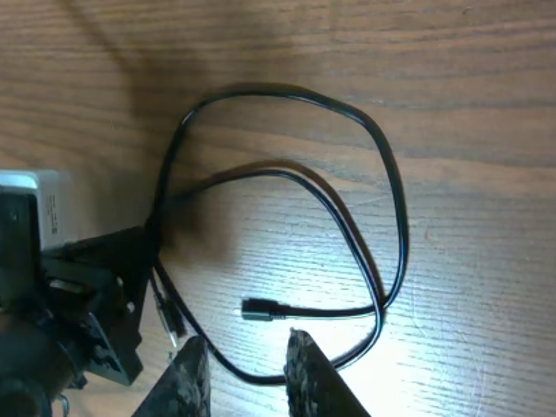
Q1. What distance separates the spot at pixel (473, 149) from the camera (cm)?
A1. 24.8

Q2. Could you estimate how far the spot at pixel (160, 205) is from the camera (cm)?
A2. 32.3

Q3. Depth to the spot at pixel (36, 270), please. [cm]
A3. 22.9

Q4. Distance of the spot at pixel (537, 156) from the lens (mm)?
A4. 239

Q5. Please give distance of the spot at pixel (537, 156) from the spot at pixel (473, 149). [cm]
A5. 3.0

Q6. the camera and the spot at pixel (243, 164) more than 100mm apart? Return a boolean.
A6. true

